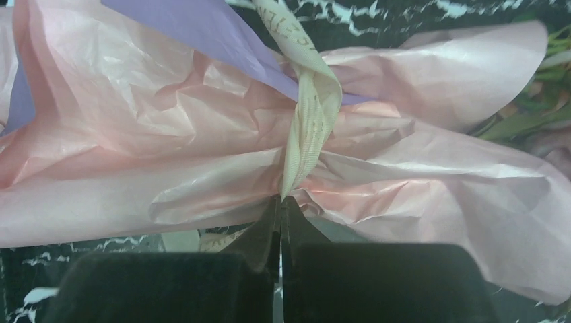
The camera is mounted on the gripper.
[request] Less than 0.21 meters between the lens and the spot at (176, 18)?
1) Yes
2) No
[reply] 1
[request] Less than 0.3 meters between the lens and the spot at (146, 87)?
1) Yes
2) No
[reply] 1
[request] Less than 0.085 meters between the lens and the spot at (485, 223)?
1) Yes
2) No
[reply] 2
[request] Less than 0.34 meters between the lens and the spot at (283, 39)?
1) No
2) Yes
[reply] 2
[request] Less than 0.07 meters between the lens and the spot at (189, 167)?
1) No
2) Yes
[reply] 1
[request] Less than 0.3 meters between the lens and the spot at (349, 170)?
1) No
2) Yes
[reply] 2
